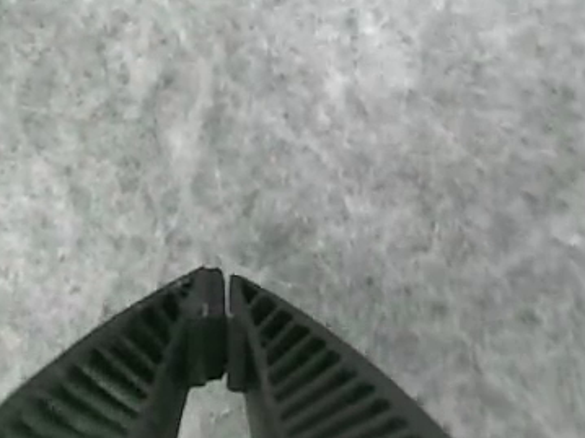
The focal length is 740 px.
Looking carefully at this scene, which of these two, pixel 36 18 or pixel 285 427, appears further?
pixel 36 18

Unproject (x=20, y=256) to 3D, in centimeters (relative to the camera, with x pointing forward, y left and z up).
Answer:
(15.1, 5.6, -0.8)

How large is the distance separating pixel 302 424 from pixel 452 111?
0.266ft

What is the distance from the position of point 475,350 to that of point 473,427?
1.4 centimetres

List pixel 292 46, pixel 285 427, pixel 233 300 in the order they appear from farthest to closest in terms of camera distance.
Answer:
1. pixel 292 46
2. pixel 233 300
3. pixel 285 427

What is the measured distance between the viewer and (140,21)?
15.5 cm

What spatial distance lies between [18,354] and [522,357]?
10.0cm

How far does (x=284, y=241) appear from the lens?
15.2cm

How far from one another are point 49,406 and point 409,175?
0.086m

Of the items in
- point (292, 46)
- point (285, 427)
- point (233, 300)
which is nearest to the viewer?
point (285, 427)

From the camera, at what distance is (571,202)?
0.502 ft

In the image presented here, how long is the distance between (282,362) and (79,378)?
0.094 ft

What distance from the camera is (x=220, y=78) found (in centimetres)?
15.4

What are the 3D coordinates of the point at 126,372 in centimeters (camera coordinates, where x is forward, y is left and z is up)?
(10.2, 2.3, -2.1)

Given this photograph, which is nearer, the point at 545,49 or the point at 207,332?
the point at 207,332

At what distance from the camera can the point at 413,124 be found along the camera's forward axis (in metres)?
0.154

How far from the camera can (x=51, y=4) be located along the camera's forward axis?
155mm

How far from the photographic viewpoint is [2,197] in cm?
15.2

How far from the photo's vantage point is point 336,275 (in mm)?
152

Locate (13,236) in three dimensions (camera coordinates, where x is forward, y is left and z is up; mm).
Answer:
(152, 58, -4)

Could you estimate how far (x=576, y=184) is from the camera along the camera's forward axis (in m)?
0.153

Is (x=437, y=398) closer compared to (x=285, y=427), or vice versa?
(x=285, y=427)
